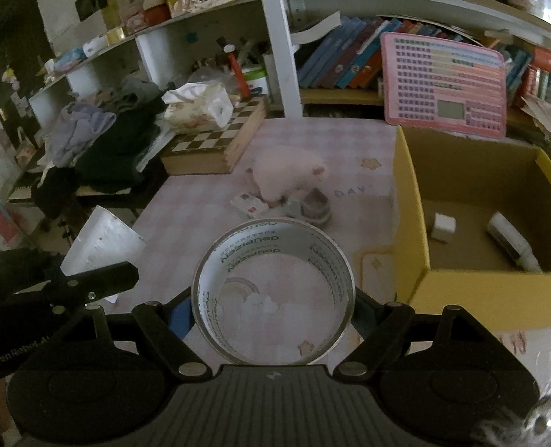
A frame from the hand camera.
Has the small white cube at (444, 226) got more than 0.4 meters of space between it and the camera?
No
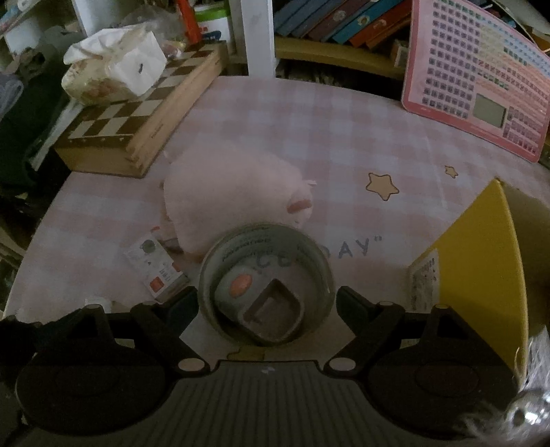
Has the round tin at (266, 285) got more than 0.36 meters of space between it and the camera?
No
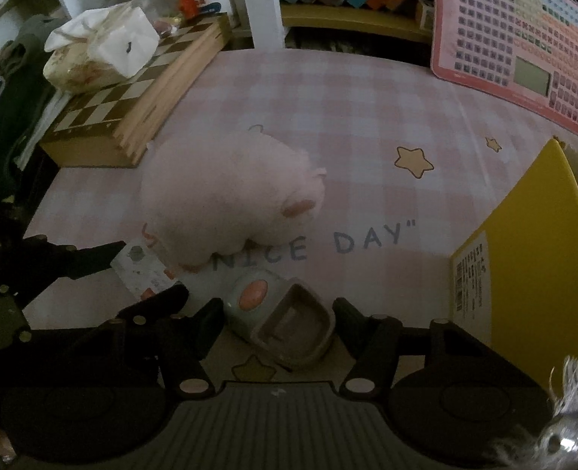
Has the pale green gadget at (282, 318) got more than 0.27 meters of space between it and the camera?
No
